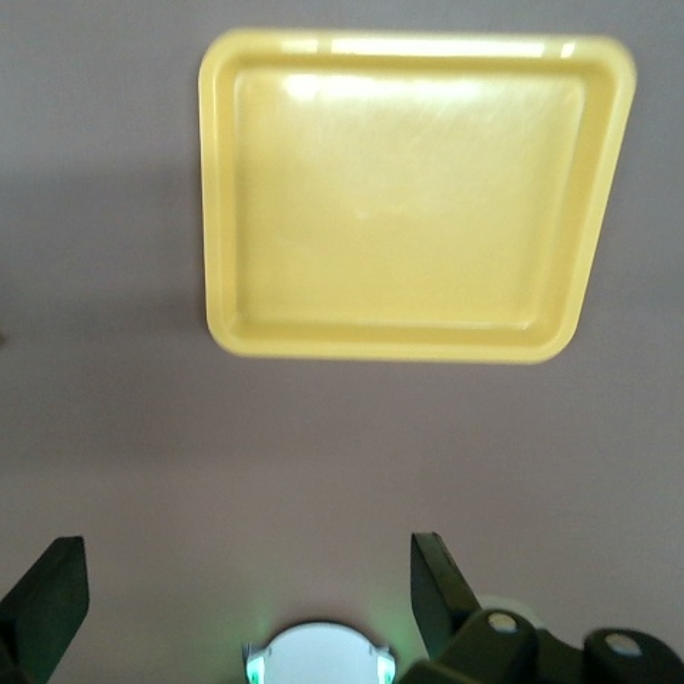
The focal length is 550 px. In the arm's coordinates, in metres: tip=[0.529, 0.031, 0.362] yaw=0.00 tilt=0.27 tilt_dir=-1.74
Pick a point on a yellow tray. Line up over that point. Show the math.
Yellow tray: at (406, 185)
Going straight down, the gripper lands at: (287, 261)
Offset right in the picture ≈ 0.103 m
Offset up in the picture ≈ 0.066 m
Picture right, in the arm's axes = (cos(yaw), sin(yaw)) = (cos(0.00), sin(0.00)) = (1.000, 0.000)
Picture up, in the arm's axes = (-sin(yaw), cos(yaw)) = (0.000, 1.000)
Move = offset right × picture right + offset up × picture up = 0.103 × (1.000, 0.000) + 0.066 × (0.000, 1.000) = (0.103, 0.066) m
New position = tip + move = (0.529, 0.031) + (0.103, 0.066) = (0.632, 0.097) m
Length of the move = √(0.103² + 0.066²) = 0.122 m
Lined up already (within 0.02 m)? 0.122 ≥ 0.02, so no
